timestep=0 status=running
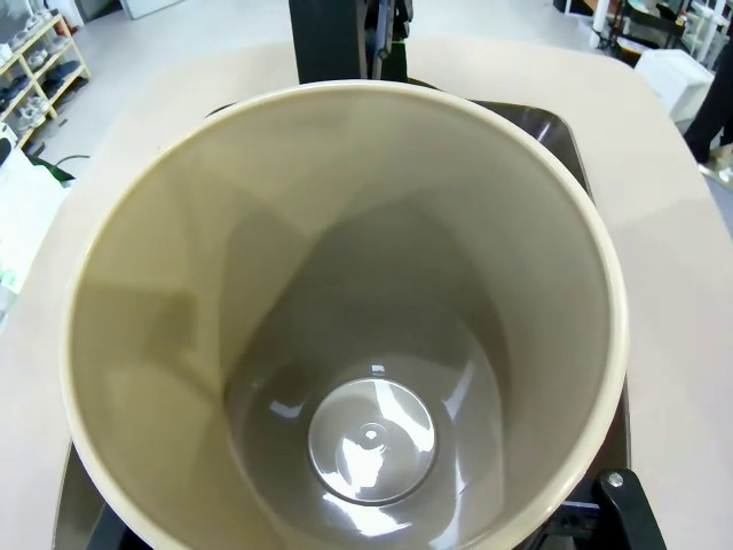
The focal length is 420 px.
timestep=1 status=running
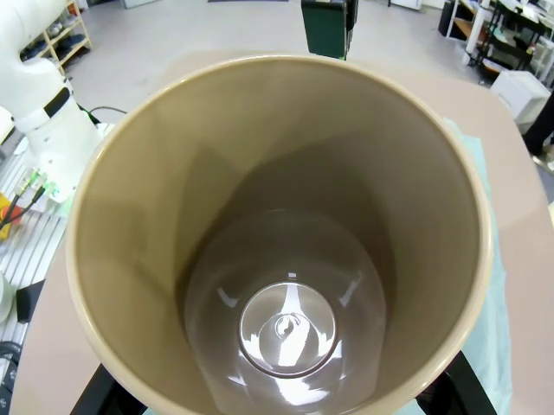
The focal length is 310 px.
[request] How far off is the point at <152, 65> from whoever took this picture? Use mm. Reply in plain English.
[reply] The depth is 2055 mm.
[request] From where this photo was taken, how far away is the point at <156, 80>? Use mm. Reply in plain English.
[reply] It's roughly 1923 mm from the lens.
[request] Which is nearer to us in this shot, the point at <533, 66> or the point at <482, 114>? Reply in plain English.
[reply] The point at <482, 114> is nearer the lens.
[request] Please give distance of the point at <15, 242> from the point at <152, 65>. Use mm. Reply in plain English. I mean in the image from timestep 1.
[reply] Straight line: 2033 mm.
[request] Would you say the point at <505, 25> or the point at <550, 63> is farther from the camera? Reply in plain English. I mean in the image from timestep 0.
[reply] I think the point at <505, 25>.
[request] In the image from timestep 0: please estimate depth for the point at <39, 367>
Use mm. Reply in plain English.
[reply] Its depth is about 229 mm.
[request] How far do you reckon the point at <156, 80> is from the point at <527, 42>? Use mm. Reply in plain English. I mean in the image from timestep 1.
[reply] Roughly 2811 mm.
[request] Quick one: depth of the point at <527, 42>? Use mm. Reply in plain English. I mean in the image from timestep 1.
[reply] The depth is 1604 mm.
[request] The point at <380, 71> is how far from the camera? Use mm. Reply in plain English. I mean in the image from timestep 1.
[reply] Depth: 440 mm.
